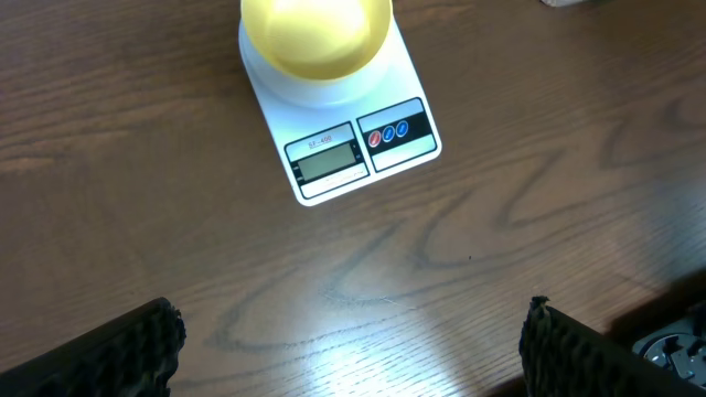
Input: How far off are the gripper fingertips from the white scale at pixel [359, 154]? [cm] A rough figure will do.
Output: 26
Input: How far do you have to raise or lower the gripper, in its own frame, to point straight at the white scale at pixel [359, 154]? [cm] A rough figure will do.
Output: down by 4
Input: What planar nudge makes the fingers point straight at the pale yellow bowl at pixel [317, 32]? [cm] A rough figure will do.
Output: left by 3, up by 7
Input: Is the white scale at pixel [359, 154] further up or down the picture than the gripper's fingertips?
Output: up
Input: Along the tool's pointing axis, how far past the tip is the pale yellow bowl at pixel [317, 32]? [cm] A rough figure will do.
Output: 28
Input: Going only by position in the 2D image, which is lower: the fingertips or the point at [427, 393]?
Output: the point at [427, 393]
